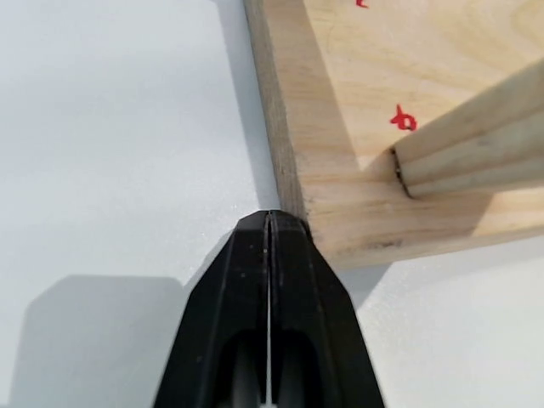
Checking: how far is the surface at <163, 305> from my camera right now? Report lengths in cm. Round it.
10 cm
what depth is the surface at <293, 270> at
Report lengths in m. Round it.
0.07 m
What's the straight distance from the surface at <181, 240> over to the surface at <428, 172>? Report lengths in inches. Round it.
4 in
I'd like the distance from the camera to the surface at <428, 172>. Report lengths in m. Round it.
0.08 m
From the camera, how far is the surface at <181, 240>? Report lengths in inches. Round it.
4 in
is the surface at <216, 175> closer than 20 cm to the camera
yes
